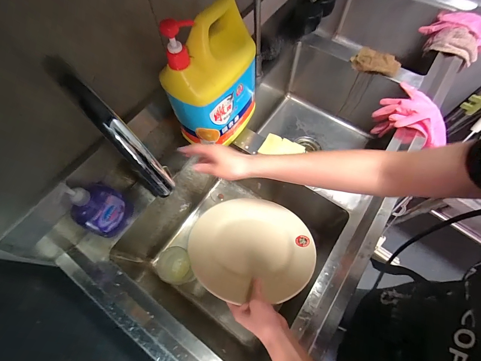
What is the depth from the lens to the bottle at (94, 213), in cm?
49.6
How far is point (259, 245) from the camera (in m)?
0.500
